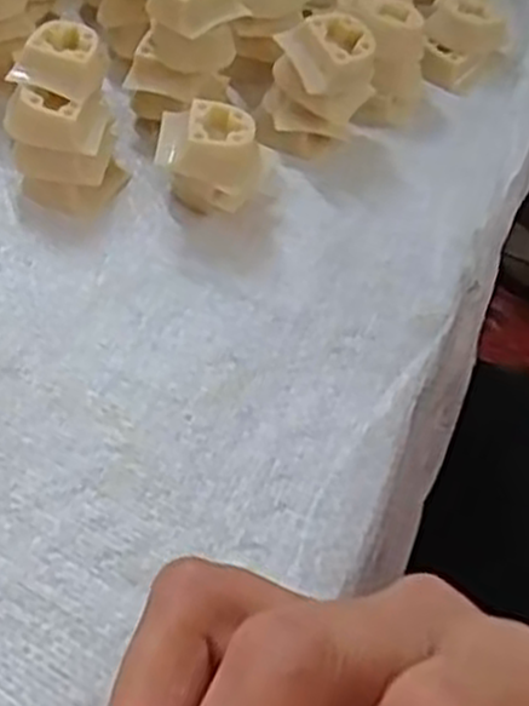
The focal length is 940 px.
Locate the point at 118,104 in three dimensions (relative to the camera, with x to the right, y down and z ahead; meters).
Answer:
(-0.076, -0.129, 0.475)

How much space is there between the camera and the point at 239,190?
406mm

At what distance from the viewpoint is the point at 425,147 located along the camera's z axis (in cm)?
47.6

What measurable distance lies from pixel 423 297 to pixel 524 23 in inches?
9.19

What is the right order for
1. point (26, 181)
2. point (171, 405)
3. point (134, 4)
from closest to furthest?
1. point (171, 405)
2. point (26, 181)
3. point (134, 4)

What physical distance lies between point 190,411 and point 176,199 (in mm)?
116

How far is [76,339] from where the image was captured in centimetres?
37.6

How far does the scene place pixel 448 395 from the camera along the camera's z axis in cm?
42.8

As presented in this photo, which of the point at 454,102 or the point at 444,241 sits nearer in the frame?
the point at 444,241

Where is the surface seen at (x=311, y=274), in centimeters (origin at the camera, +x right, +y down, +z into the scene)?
(2.0, -3.4, 40.9)

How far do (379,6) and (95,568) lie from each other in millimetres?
309

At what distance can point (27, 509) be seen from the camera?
1.076 ft

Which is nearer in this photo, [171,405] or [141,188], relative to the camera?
[171,405]

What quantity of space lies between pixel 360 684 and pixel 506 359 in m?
1.202

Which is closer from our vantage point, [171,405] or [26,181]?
[171,405]

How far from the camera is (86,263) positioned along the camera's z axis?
15.78 inches

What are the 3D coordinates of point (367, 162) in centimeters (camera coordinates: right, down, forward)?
(5.1, -9.3, 46.3)

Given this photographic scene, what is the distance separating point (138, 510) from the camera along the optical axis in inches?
13.12

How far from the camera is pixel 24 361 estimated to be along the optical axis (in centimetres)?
36.6

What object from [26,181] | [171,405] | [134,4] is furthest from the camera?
[134,4]

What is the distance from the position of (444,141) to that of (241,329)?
16.8cm

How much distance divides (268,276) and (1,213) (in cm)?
12.5

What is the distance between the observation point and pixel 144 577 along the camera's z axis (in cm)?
31.9
